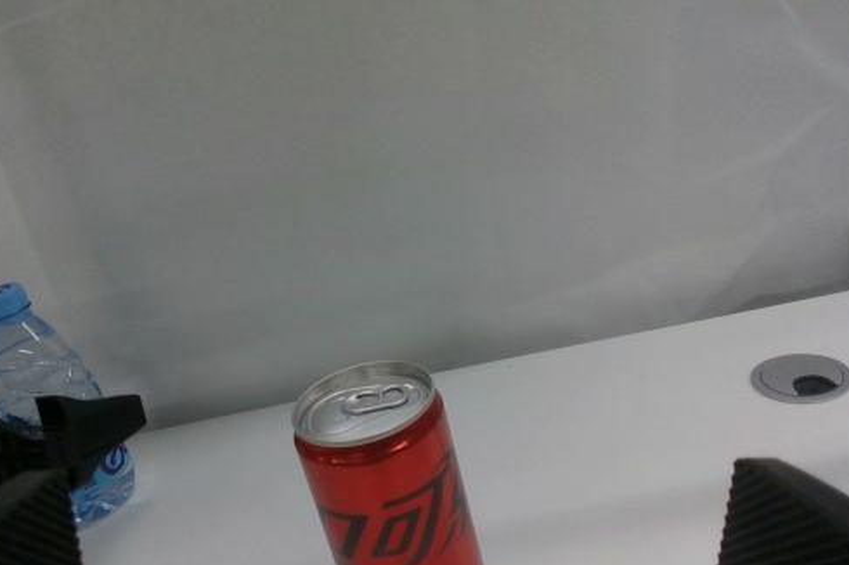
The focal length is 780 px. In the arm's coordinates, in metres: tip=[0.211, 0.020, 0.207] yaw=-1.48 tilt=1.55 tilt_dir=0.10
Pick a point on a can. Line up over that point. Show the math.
Can: pixel (395, 494)
Where the gripper would land: below the image
Offset right in the image ≈ -0.017 m
Offset up in the image ≈ 0.122 m
Image right, in the arm's axes = (cos(yaw), sin(yaw)) = (cos(-1.48), sin(-1.48)) = (0.091, -0.996)
Image up, in the arm's axes = (-sin(yaw), cos(yaw)) = (0.996, 0.091)
Move = offset right · image right + offset up · image up = -0.017 · (0.091, -0.996) + 0.122 · (0.996, 0.091) = (0.120, 0.028) m
Target = tip + move = (0.211, 0.020) + (0.120, 0.028) = (0.331, 0.048) m
Length of the move = √(0.120² + 0.028²) = 0.123 m
Lined up already (within 0.02 m)? 0.123 ≥ 0.02, so no
